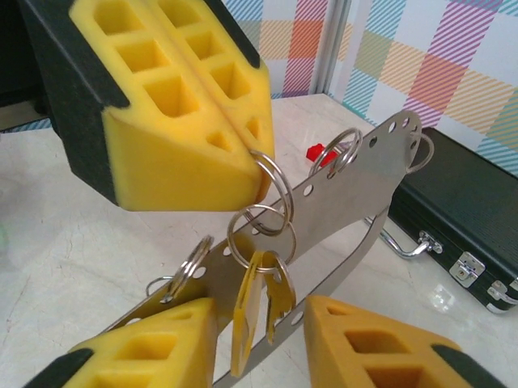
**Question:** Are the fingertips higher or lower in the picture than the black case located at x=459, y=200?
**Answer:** Lower

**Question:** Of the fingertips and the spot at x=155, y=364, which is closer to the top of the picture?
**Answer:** The fingertips

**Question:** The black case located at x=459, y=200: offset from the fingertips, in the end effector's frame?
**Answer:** 26.7 cm to the right; 11.8 cm down; 30.5 cm forward

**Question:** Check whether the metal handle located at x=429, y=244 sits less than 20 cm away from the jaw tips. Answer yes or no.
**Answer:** No

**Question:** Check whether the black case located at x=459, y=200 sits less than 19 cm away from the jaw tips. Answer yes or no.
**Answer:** No

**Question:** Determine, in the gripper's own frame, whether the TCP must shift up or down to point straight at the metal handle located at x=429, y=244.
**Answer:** Down

